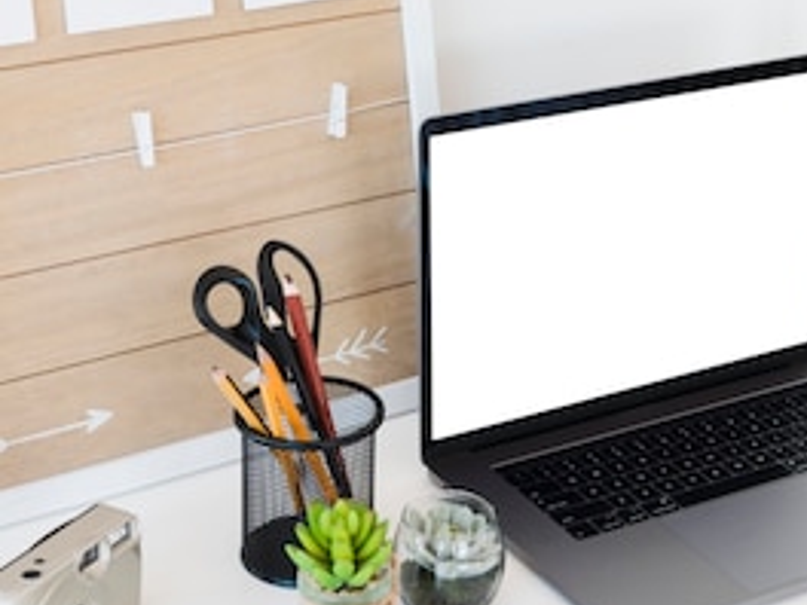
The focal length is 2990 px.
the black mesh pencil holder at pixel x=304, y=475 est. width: 0.09 m
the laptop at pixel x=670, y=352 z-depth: 1.97 m
